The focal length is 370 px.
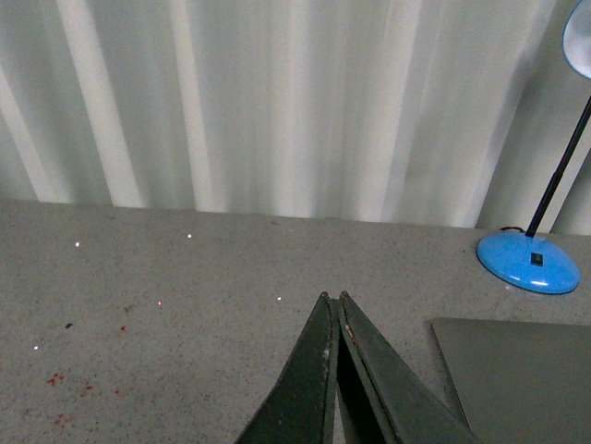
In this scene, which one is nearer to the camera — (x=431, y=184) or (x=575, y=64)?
(x=575, y=64)

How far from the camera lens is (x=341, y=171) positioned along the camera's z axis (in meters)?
0.621

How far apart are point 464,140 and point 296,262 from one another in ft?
1.073

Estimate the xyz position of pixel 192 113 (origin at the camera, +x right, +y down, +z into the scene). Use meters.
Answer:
(-0.156, -0.174, 0.560)

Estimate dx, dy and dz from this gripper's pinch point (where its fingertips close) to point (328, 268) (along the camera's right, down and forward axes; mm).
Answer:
(39, 38, 431)

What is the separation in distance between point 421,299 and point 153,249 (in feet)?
1.283

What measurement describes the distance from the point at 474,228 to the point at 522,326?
0.242 metres

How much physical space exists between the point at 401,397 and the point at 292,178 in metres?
0.554

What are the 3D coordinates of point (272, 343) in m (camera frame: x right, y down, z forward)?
(-0.025, 0.129, 0.409)

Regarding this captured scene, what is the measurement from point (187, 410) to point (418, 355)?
0.807 feet

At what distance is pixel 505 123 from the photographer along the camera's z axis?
546mm

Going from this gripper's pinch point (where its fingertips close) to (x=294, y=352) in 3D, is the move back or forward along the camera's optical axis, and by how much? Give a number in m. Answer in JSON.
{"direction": "back", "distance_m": 0.027}

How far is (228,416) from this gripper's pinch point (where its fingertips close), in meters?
0.283

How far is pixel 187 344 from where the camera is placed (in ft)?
1.319

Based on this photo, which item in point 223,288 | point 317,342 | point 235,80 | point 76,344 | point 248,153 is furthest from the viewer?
point 248,153

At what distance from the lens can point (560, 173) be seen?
0.514 metres

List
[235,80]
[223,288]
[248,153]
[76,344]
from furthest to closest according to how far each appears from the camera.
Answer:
[248,153], [235,80], [223,288], [76,344]

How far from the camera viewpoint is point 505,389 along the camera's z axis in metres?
0.367

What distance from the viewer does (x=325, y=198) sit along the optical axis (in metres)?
0.645

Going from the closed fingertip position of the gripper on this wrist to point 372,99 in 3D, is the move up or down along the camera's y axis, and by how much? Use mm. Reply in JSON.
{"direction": "up", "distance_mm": 211}

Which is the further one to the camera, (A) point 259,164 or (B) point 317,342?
(A) point 259,164

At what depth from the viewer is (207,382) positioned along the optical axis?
0.362 metres

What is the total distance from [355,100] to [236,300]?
1.116ft

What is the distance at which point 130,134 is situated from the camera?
23.54 inches

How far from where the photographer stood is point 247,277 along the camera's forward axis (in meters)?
0.507

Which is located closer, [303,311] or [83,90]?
[303,311]

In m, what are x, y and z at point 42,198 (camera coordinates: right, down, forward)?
(-0.464, -0.054, 0.670)
